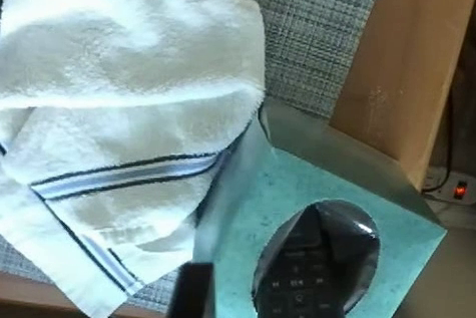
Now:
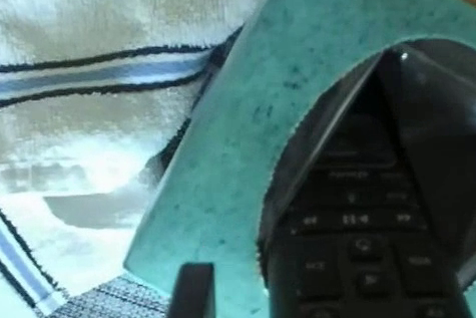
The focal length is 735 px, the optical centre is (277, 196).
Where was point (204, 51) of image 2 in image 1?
[216, 154]
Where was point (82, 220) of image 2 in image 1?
[152, 248]
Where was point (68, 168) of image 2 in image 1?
[145, 227]
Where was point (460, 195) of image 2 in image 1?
[349, 262]
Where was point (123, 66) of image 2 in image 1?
[171, 165]
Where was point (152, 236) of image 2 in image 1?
hidden
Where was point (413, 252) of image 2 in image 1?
[322, 300]
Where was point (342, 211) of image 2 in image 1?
[290, 278]
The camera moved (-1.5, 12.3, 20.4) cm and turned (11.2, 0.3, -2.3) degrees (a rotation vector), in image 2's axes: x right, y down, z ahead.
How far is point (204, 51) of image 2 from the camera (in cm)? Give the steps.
In image 1: (216, 154)
Lens distortion: small
Corrected for the turn = (216, 154) rotated by (-11.2, -0.3, 2.3) degrees = (210, 296)
Parallax in y = 296 − 51 = 245 px
Pixels from centre = 296 − 196 = 100 px
Depth = (focal length × move down − pixels from centre × move ahead) ÷ parallax = (735 × 12.3 − 100 × 20.4) ÷ 245 = (9040.5 − 2040) ÷ 245 = 7000.5 ÷ 245 = 28.6 cm
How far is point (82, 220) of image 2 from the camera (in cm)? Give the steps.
In image 1: (152, 248)
Lens distortion: small
Corrected for the turn = (152, 248) rotated by (-11.2, -0.3, 2.3) degrees = (139, 391)
Parallax in y = 391 − 220 = 171 px
Pixels from centre = 391 − 196 = 195 px
Depth = (focal length × move down − pixels from centre × move ahead) ÷ parallax = (735 × 12.3 − 195 × 20.4) ÷ 171 = (9040.5 − 3978) ÷ 171 = 5062.5 ÷ 171 = 29.6 cm
